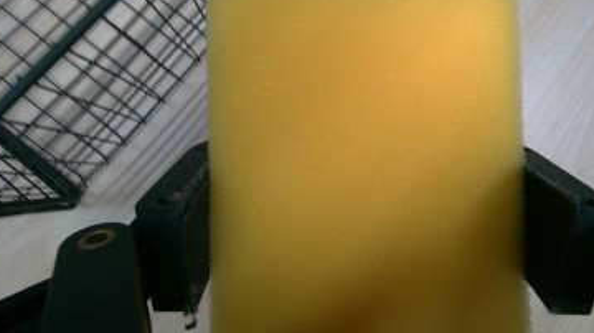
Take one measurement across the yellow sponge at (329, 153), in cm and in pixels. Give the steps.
True size ≈ 6.8 cm
Edges: (209, 155), (521, 152)
Size in the image = √((521 − 209)² + (155 − 152)²) = 312 px
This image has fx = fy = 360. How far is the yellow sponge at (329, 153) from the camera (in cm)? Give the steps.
Distance = focal length × true size / size in the image = 360 × 6.8 / 312 = 7.8 cm
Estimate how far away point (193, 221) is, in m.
0.071
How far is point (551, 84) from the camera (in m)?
0.186
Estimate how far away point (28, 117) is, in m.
0.168
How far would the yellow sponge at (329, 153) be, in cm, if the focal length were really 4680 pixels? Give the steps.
Distance = focal length × true size / size in the image = 4680 × 6.8 / 312 = 102.0 cm
